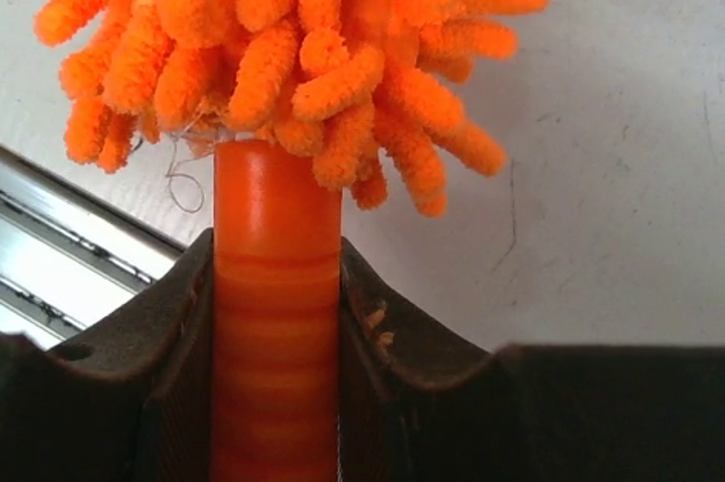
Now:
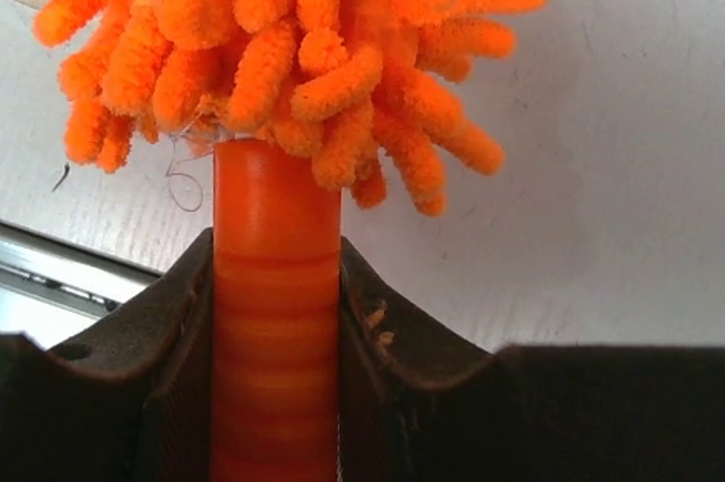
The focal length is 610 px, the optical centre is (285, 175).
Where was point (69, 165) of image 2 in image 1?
hidden
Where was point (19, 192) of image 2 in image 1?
hidden
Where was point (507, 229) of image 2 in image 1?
[583, 289]
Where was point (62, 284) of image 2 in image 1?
[111, 255]
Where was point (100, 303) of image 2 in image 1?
[147, 282]
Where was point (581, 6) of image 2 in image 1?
[705, 78]
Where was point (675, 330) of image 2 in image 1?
out of view
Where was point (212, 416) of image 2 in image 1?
on the gripper
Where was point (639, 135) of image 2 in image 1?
out of view
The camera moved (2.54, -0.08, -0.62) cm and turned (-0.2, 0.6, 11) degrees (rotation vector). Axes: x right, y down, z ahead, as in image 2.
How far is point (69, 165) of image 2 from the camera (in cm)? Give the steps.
In image 1: hidden, so can't triangulate
Depth by eye ≈ 23.0 cm
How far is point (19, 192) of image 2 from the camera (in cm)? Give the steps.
In image 1: hidden, so can't triangulate
Depth by eye ≈ 23.4 cm
